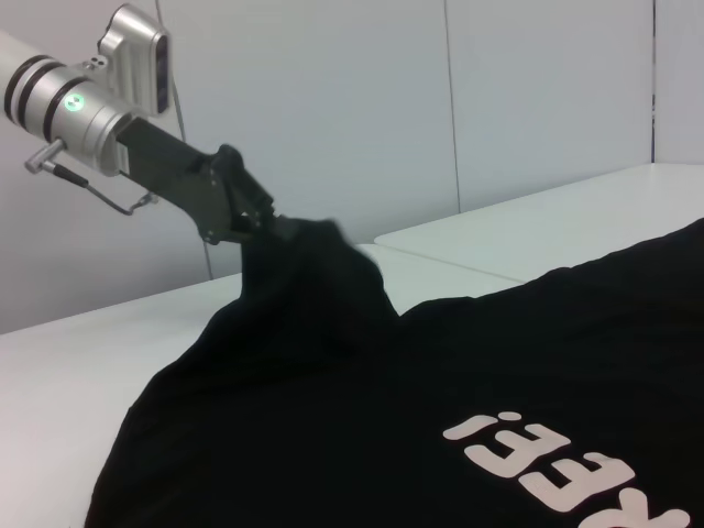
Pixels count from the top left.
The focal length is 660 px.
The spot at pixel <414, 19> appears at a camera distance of 0.92 m.
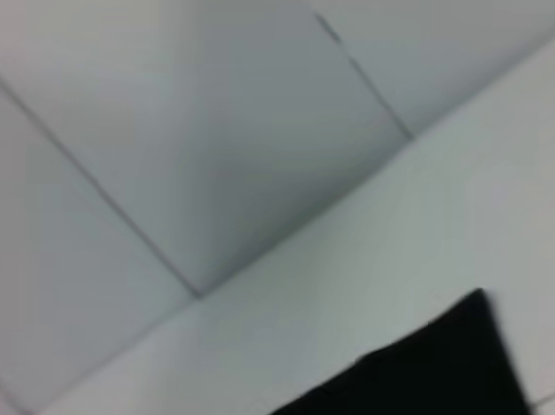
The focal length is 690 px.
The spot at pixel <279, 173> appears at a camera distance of 0.96 m.
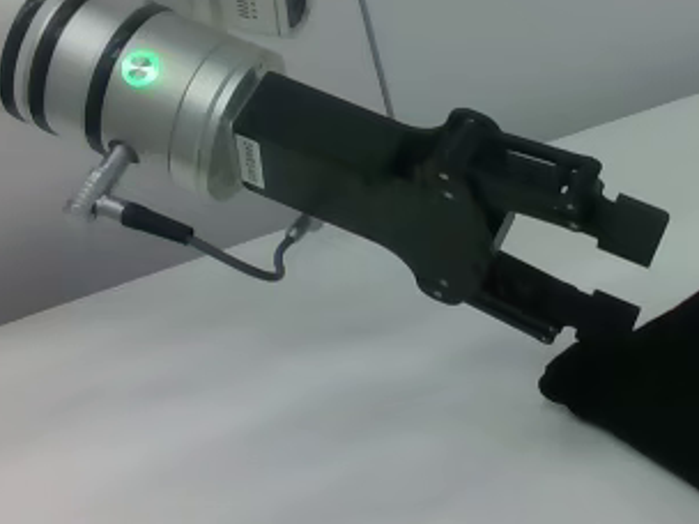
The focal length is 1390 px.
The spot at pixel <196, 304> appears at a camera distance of 0.72 m.
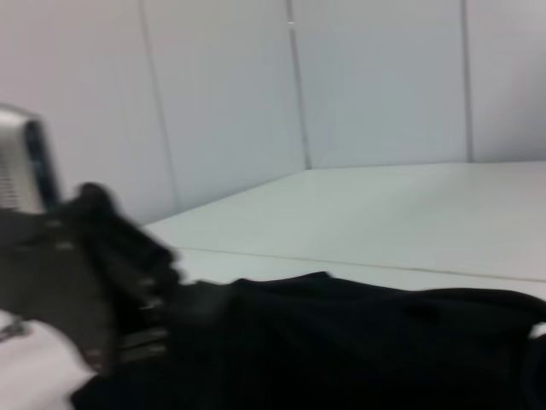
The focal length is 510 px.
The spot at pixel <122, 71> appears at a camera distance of 0.95 m.
